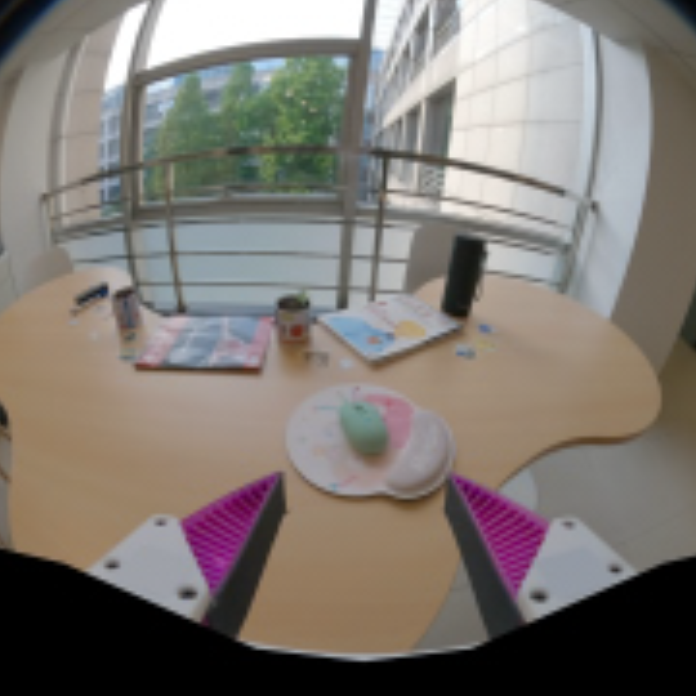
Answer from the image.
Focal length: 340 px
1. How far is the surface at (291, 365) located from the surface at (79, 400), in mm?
~446mm
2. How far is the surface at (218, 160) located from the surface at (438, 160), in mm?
~1275mm
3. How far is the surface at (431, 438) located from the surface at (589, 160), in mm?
~2229mm
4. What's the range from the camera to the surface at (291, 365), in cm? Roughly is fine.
~63cm
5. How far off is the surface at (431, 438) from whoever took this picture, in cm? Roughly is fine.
~47cm
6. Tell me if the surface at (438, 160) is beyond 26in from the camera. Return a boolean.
True
